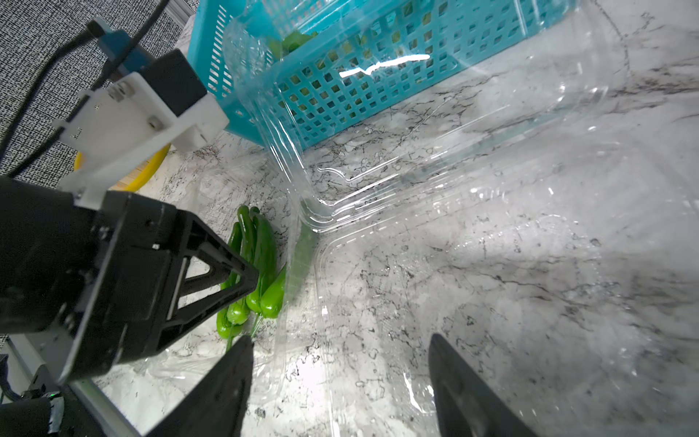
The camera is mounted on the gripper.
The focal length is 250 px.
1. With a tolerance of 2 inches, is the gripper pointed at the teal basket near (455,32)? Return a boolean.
false
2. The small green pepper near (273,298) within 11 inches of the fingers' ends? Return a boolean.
true
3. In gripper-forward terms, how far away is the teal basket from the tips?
7 inches
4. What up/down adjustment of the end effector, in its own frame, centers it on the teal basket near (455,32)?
up by 5 inches
